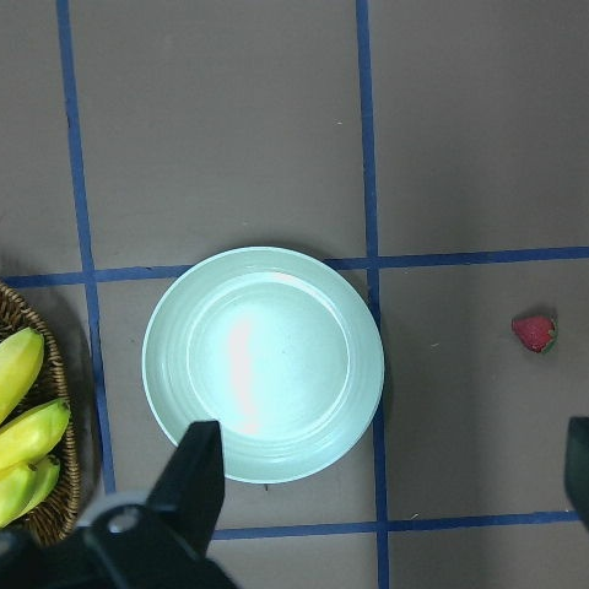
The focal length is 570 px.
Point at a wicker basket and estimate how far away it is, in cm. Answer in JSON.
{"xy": [11, 304], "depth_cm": 45.5}
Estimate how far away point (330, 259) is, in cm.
48.4
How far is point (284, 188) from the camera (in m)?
0.48
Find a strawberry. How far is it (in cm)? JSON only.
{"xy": [535, 331], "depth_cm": 46.9}
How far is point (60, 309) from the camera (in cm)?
48.5
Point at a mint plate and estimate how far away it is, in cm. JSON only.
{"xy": [261, 362], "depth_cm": 48.7}
